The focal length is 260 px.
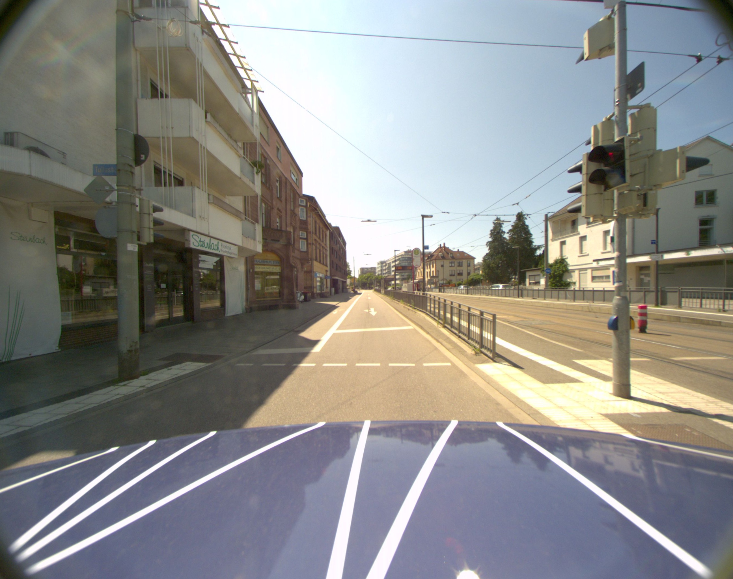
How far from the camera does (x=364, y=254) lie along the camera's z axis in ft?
181

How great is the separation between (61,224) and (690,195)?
40.4 meters

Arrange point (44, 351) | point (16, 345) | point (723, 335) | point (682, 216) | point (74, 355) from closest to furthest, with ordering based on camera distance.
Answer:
point (16, 345), point (44, 351), point (74, 355), point (723, 335), point (682, 216)

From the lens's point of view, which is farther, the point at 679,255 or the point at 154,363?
the point at 679,255

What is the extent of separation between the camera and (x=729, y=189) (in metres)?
22.4

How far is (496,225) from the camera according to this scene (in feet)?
180

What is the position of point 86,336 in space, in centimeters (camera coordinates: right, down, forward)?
(-724, 112, 663)

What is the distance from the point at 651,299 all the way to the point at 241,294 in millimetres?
21065

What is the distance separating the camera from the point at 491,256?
55165 millimetres

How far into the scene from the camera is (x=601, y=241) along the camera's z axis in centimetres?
2718

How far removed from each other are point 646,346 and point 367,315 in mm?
11262

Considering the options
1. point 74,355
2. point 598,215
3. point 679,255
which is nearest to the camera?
point 598,215

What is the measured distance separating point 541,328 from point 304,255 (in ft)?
76.6

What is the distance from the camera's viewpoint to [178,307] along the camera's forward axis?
10430 millimetres

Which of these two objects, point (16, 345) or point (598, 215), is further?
point (16, 345)

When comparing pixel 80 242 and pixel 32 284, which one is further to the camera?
pixel 80 242

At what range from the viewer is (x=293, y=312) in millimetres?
17022

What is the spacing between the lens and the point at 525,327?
31.5 feet

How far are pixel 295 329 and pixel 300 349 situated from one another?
360cm

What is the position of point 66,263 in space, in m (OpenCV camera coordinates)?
(-7.55, -0.72, 6.45)

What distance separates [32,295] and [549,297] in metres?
25.2

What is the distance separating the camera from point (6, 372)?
5041 millimetres

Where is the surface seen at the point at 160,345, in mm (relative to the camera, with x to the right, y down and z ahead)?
(-6050, 1539, 7519)
